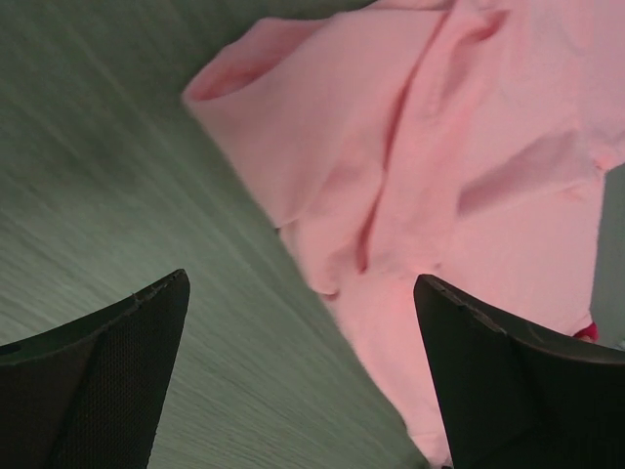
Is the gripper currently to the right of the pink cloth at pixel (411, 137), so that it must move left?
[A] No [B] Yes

A

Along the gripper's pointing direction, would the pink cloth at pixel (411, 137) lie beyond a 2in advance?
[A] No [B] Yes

B

